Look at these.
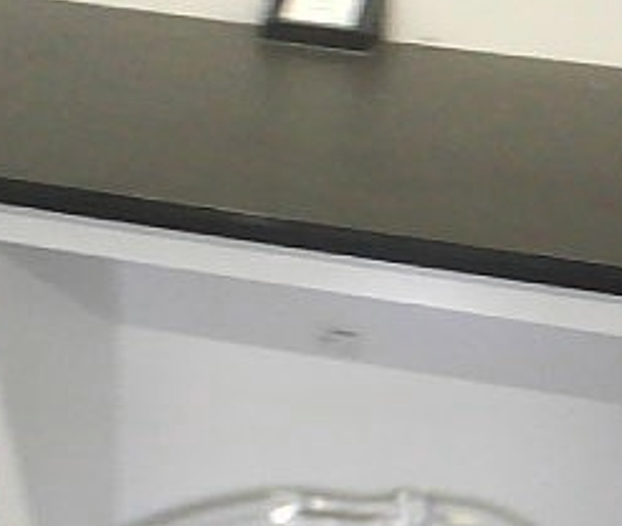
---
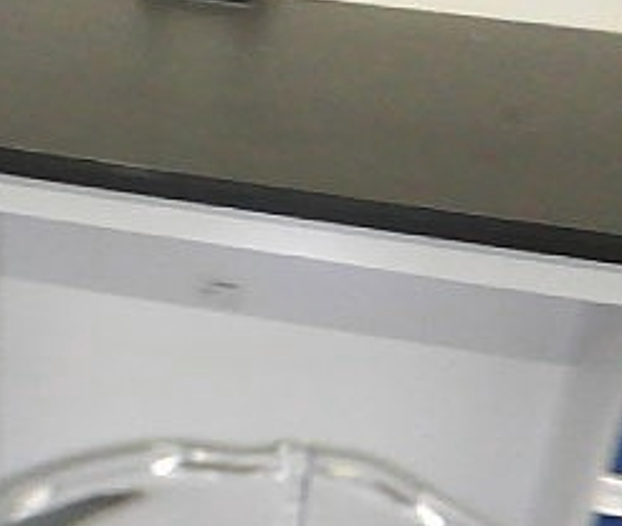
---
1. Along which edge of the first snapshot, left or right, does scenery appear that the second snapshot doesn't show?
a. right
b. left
b.
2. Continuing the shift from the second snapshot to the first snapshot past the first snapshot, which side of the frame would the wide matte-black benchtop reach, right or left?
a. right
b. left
a.
